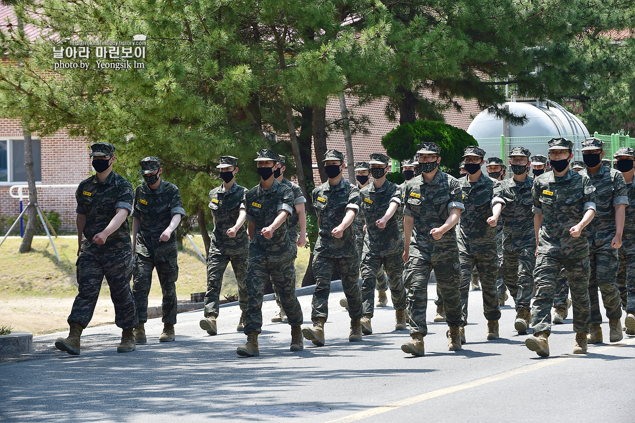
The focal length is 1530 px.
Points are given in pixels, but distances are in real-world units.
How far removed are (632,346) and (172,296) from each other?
5.94 metres

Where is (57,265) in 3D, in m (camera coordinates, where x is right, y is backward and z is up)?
(-6.65, -39.19, -1.39)

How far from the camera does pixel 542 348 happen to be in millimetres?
15242

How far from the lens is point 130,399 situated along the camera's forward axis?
41.1 feet

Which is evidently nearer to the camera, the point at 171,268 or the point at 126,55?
the point at 171,268

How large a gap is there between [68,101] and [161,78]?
351 centimetres

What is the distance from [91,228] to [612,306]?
19.2 ft

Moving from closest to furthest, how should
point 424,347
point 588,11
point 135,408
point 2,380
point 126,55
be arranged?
point 135,408 → point 2,380 → point 424,347 → point 126,55 → point 588,11

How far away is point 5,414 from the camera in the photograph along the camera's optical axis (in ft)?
38.4

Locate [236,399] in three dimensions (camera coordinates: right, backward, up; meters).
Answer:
(-0.65, -12.41, -1.52)

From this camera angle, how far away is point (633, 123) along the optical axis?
2288 inches

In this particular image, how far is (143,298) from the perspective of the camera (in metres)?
18.8

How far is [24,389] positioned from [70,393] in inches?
27.3

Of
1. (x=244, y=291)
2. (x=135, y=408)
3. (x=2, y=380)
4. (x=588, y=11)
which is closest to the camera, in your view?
(x=135, y=408)

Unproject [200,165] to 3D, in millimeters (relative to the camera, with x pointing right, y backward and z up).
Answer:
(-2411, -31625, 941)

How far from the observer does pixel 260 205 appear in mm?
16906

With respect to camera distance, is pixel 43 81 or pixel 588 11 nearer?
pixel 43 81

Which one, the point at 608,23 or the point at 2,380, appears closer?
the point at 2,380

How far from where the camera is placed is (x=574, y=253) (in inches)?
616

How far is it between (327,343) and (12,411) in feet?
23.4

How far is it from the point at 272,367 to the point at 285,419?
14.0ft

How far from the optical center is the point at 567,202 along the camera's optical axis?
1584 centimetres

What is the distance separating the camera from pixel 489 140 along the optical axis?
44000 mm
